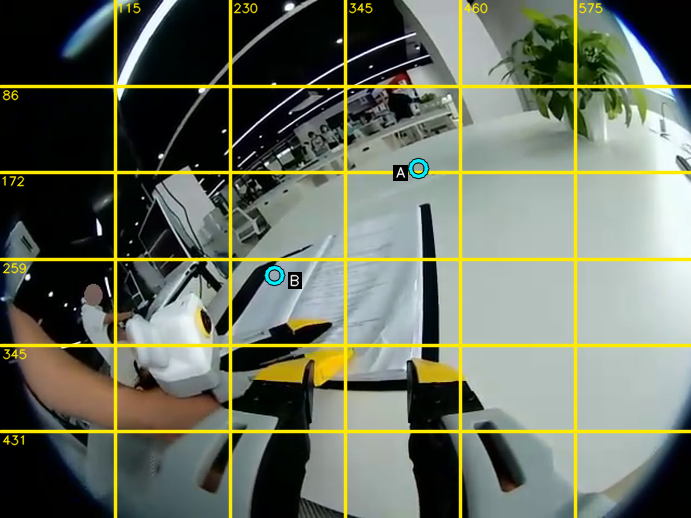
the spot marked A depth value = 586 millimetres
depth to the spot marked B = 482 millimetres
